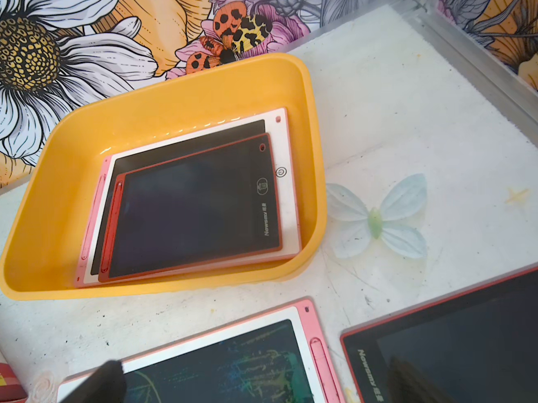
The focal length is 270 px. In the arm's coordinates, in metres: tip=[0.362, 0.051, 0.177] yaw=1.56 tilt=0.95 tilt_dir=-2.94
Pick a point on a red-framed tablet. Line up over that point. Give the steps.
Red-framed tablet: pixel (194, 213)
Spot straight below the gripper: (312, 365)
Error right in the picture: about -0.130 m
Error up in the picture: about 0.152 m
Picture right, in the arm's axes = (cos(yaw), sin(yaw)) = (cos(1.56), sin(1.56)) = (0.011, 1.000)
Picture up, in the arm's axes = (-sin(yaw), cos(yaw)) = (-1.000, 0.011)
Move = error right * picture right + error up * picture up = -0.130 * (0.011, 1.000) + 0.152 * (-1.000, 0.011) = (-0.153, -0.128) m
New position = tip + move = (0.362, 0.051) + (-0.153, -0.128) = (0.209, -0.077) m
Length of the move = sqrt((-0.153)^2 + (-0.128)^2) = 0.199 m
Lined up already (within 0.02 m)? 0.199 >= 0.02, so no
